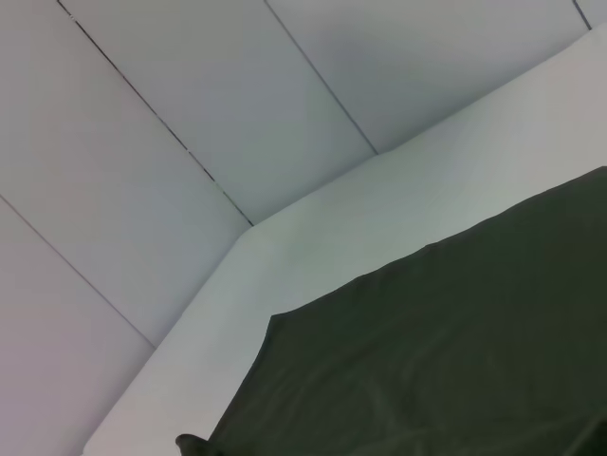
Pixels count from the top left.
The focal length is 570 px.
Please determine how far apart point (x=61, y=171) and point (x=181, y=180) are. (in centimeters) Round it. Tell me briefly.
The vector from point (x=61, y=171) to point (x=181, y=180) has a length of 25 centimeters.

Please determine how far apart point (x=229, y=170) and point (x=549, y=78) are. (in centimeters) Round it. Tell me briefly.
The vector from point (x=229, y=170) to point (x=549, y=78) has a length of 66 centimeters.

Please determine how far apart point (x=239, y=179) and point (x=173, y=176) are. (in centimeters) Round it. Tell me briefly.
The vector from point (x=239, y=179) to point (x=173, y=176) has a length of 14 centimeters.

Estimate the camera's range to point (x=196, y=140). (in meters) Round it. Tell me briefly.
The range from the camera to point (x=196, y=140) is 1.21 meters.

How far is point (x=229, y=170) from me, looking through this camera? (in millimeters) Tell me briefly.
The distance between the lens and point (x=229, y=170) is 1223 millimeters.

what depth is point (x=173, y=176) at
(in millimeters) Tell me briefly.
From the viewpoint of this photo, point (x=173, y=176) is 1204 millimeters away.

